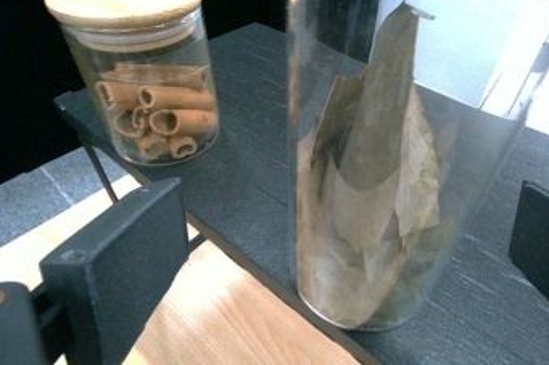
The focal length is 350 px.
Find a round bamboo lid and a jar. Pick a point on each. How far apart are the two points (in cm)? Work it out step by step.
Round bamboo lid: at (95, 4), depth ≈ 14.9 cm
Jar: at (131, 20), depth ≈ 14.5 cm
Offset in the image plane ≈ 2.0 cm
Depth offset = 14.9 - 14.5 = 0.4 cm
Total distance = √(offset in the image plane² + depth offset²) = √(2.0² + 0.4²) = 2.0 cm
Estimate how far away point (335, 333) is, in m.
0.143
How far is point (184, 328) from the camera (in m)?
0.344
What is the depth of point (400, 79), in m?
0.075
